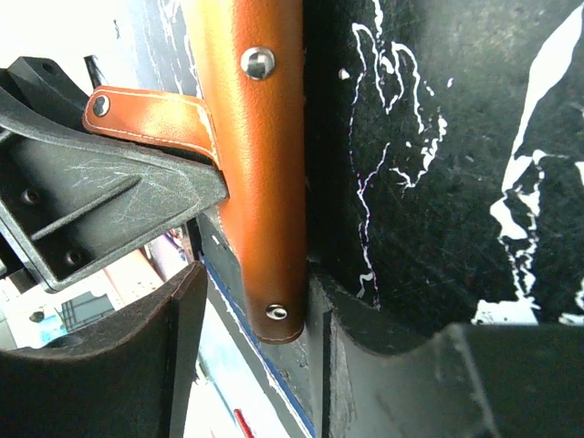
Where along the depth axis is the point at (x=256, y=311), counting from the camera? Approximately 13.5 centimetres.
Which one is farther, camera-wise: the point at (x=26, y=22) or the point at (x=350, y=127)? the point at (x=26, y=22)
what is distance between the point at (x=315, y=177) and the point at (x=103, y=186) Approximately 8.4 centimetres.
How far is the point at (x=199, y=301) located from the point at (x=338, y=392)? Looks like 6.5 centimetres.
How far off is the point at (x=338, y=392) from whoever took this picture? The point at (x=338, y=392) sits about 7.5 centimetres away.
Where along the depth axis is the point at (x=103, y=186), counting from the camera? It's roughly 15.1 centimetres from the lens.
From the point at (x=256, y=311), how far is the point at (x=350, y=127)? That's roughly 6.9 centimetres.
